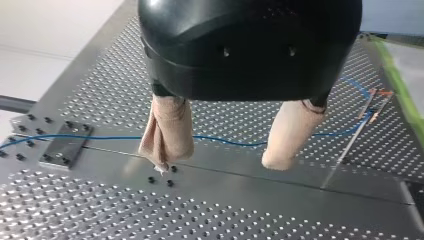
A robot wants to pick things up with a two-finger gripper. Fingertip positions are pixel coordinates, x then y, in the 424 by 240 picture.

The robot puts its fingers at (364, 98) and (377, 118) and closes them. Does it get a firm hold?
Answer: Yes

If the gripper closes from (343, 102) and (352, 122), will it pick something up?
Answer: No

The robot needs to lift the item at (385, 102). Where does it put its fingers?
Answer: [[356, 105], [390, 115]]

